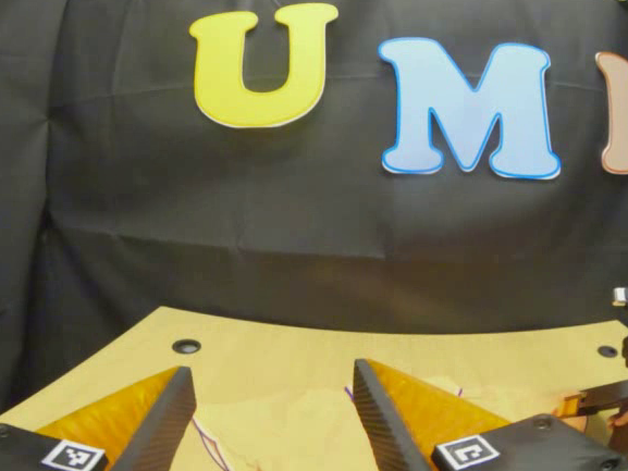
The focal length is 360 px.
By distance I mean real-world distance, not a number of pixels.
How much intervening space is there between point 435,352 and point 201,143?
2.362 feet

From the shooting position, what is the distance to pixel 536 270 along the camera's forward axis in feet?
2.206

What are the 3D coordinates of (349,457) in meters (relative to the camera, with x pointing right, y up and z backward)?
(0.058, -0.336, -0.374)

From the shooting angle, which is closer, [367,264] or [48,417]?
[48,417]

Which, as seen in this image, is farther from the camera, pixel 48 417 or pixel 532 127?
pixel 532 127

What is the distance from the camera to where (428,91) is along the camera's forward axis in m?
0.635

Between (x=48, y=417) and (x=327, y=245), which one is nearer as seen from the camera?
(x=48, y=417)

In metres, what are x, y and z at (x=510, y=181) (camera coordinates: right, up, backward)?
(0.424, 0.121, -0.650)

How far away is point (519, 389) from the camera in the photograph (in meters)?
0.486

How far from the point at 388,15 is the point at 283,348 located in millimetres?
843

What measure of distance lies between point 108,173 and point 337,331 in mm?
724

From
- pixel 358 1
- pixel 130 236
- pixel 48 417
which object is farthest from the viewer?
pixel 130 236

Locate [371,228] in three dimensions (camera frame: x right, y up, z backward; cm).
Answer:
(11.8, 1.4, -70.4)

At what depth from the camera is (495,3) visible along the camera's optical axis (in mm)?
583

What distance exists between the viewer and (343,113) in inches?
26.64

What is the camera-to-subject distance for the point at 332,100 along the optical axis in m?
0.674

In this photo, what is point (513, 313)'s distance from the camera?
2.291 ft

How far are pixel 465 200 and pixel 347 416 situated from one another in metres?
0.508

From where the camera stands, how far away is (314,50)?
0.660 meters

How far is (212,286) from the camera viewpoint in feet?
2.575

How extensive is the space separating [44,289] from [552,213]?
1.429 meters

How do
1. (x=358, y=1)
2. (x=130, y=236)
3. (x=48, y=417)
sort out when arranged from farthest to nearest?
(x=130, y=236) > (x=358, y=1) > (x=48, y=417)

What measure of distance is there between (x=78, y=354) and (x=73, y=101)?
92.2 cm
